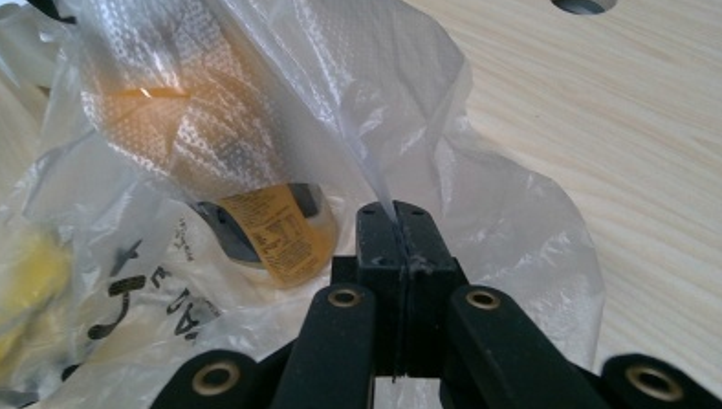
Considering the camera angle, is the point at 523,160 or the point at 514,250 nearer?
the point at 514,250

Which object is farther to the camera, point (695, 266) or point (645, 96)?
point (645, 96)

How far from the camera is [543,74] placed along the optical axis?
27.5cm

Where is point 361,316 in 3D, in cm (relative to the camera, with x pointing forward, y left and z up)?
(6.7, 0.0, -1.9)

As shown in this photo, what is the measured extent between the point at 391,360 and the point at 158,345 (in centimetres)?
17.3

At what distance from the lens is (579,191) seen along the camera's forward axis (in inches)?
9.03

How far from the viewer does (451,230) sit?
0.22 m

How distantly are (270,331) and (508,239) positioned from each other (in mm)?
135

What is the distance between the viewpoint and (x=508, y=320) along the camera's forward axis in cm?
6.7

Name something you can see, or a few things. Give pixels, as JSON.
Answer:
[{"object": "crinkled plastic bag", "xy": [264, 94]}]

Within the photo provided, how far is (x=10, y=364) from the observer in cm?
18.5

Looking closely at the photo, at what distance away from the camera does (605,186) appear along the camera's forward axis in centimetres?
22.9

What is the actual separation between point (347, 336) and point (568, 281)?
176 millimetres

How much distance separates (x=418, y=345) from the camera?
80mm

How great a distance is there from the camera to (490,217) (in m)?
0.22

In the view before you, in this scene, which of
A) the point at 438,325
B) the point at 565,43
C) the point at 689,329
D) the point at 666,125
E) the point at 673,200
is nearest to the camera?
the point at 438,325

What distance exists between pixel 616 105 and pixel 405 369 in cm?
25.2

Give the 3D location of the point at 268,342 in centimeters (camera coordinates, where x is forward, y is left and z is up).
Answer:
(20.1, 4.7, -7.0)
